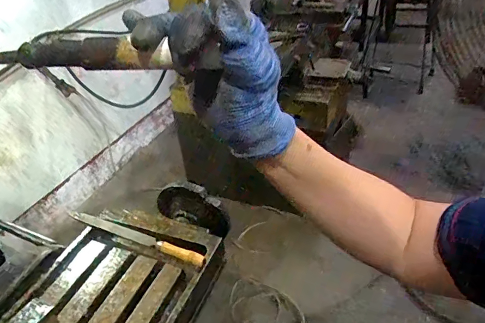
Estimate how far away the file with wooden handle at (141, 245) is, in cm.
64.6
